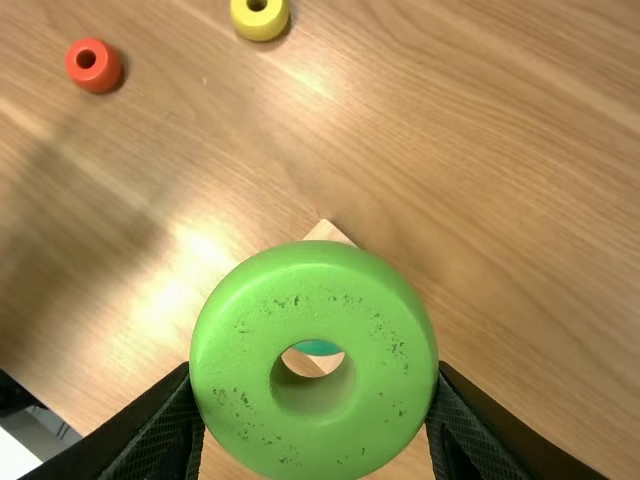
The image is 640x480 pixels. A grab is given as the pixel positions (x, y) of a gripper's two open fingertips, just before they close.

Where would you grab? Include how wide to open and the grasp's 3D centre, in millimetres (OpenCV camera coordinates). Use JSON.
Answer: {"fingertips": [[74, 98], [124, 42]], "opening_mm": 65, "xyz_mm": [-186, -148, 332]}

